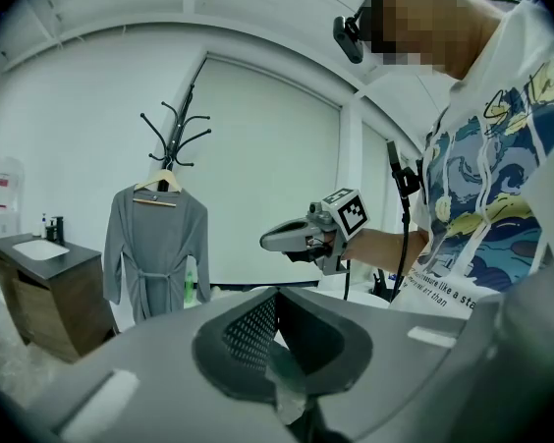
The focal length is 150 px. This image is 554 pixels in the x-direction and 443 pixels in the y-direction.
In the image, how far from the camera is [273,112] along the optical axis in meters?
1.123

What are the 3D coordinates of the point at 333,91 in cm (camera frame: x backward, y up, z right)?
(-116.9, 133.6, 58.1)

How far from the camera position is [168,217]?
0.565 metres

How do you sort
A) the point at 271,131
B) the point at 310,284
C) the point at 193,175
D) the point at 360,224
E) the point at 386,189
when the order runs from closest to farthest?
the point at 360,224 → the point at 193,175 → the point at 271,131 → the point at 310,284 → the point at 386,189

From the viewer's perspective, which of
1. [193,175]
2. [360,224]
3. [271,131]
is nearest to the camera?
[360,224]

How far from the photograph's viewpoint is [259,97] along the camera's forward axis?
1.064 metres

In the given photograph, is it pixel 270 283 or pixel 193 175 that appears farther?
pixel 270 283

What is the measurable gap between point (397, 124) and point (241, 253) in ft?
8.334

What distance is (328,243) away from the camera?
25.5 cm

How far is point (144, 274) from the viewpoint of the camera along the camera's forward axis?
0.524 m

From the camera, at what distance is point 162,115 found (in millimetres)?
715

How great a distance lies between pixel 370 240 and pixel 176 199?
0.718 meters

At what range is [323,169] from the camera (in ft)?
4.430

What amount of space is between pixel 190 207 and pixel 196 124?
791 millimetres

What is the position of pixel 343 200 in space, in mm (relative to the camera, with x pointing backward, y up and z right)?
(-232, 34, 110)

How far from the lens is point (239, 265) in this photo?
3.792ft

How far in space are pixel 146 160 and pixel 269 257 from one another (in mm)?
1155

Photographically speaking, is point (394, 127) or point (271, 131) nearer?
point (271, 131)

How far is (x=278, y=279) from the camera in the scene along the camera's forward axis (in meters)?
1.288

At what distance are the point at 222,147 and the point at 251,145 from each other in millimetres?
233

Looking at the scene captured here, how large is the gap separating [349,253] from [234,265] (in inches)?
40.72

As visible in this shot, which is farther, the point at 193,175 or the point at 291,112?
the point at 291,112

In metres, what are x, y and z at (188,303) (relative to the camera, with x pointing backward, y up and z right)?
(-0.929, -0.606, -0.654)
